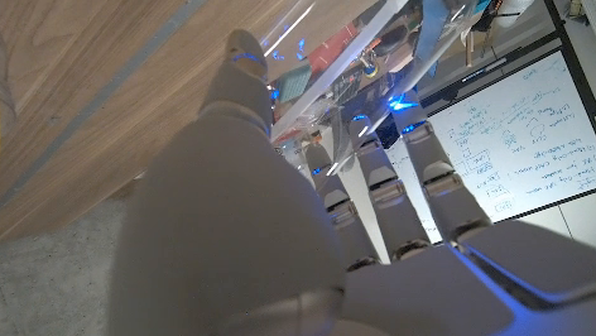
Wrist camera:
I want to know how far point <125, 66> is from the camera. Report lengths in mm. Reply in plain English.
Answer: About 405 mm from the camera.
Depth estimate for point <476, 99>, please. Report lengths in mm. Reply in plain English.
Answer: Around 1745 mm.
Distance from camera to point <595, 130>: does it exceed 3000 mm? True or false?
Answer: False
